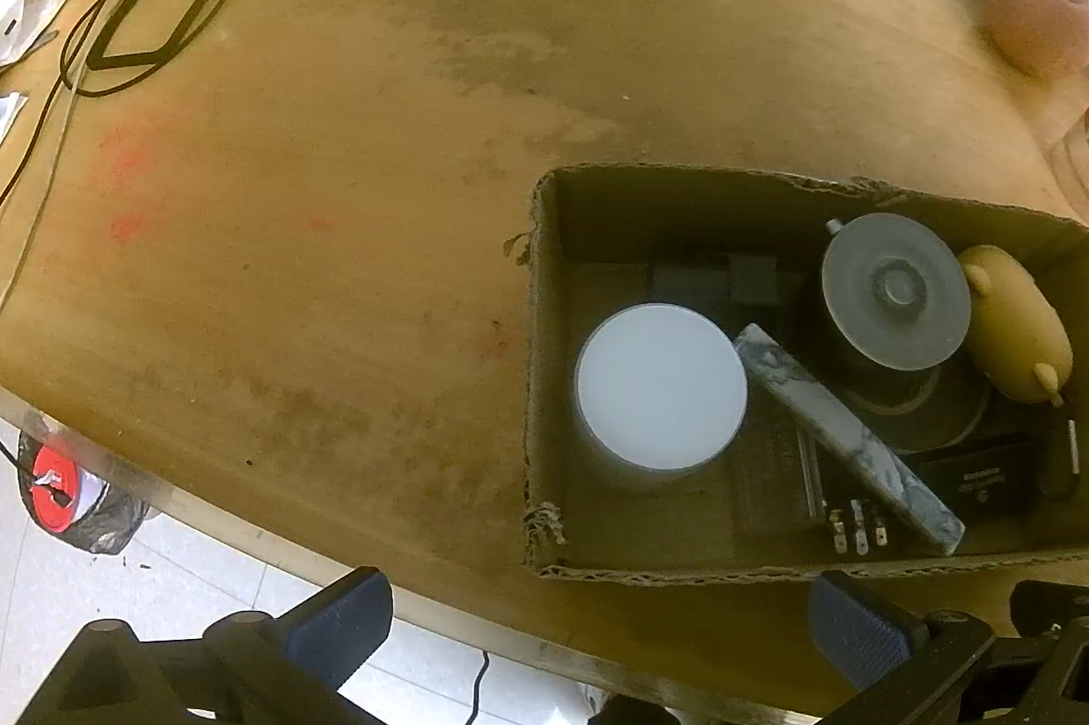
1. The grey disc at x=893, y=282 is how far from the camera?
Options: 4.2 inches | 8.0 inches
8.0 inches
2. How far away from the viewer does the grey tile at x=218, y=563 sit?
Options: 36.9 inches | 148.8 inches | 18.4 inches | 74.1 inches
36.9 inches
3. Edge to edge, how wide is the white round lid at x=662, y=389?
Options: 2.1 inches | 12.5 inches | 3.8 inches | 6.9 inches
2.1 inches
